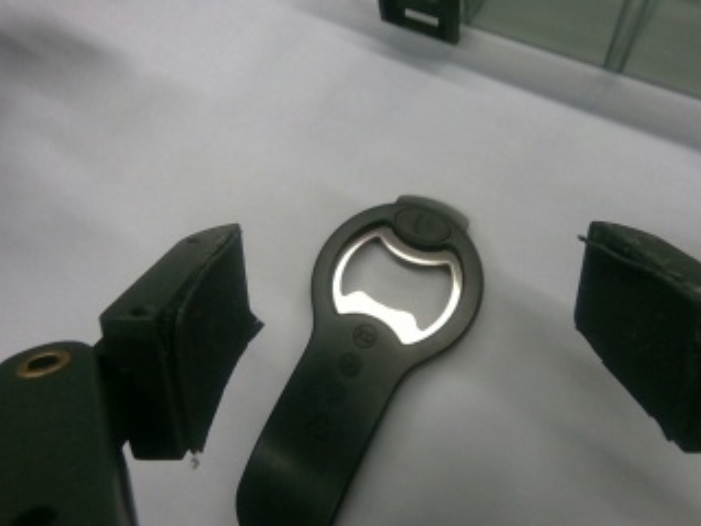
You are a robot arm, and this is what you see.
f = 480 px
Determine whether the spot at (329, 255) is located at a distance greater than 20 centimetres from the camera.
no

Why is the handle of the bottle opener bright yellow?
It isn't yellow; the handle is black.

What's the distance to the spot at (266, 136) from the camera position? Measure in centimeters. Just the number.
16.0

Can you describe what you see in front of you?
A bottle opener with a metal insert lies on a pale surface between two dark gripper fingers, with part of a greenish, see-through object at the top right.

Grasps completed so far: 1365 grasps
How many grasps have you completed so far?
I have completed 1365 grasps so far.

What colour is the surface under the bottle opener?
White or light grey

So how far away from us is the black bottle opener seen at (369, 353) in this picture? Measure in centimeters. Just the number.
12.2

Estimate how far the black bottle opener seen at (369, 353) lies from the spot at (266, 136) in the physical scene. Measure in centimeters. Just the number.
8.3

